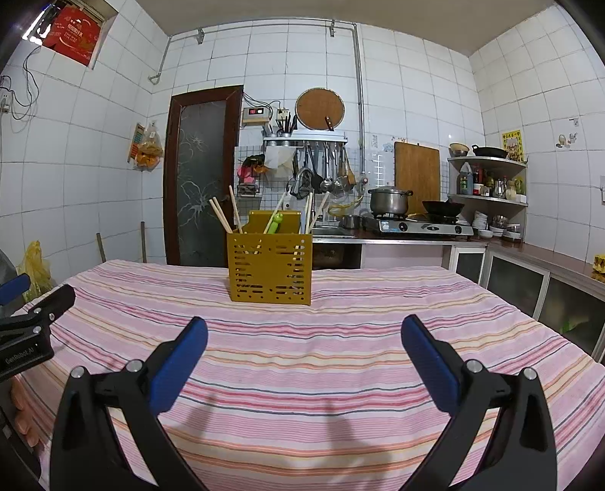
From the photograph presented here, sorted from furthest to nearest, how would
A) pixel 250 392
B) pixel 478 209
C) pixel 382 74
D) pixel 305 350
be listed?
pixel 478 209 → pixel 382 74 → pixel 305 350 → pixel 250 392

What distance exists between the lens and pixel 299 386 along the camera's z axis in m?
0.21

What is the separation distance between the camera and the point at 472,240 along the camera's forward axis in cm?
123.5

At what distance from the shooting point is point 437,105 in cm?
157.6

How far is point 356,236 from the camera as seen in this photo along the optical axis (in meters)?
1.24

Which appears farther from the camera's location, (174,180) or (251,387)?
(174,180)

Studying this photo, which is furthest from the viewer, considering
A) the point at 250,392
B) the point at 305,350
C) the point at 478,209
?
the point at 478,209

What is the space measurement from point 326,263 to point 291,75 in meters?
1.49

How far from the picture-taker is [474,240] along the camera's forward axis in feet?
4.06

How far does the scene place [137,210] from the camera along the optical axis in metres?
1.60

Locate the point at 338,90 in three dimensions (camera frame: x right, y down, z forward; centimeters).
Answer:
(28.4, -122.8, 155.2)

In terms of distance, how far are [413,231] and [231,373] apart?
1.26m

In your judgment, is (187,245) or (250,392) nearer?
(250,392)

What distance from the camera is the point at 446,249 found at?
4.085 ft

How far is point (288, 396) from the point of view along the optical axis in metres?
0.20

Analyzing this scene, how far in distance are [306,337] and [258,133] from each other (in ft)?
5.40

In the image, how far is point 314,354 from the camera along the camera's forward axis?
0.27 meters

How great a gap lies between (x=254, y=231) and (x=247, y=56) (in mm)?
1878

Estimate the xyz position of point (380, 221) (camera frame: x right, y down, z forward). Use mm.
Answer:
(431, -133, 1247)

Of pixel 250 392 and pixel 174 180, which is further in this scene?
pixel 174 180

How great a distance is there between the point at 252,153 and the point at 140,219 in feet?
3.67

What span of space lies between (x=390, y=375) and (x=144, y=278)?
0.56m

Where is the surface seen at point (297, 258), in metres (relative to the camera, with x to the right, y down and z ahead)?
(-0.009, 0.022, 0.409)
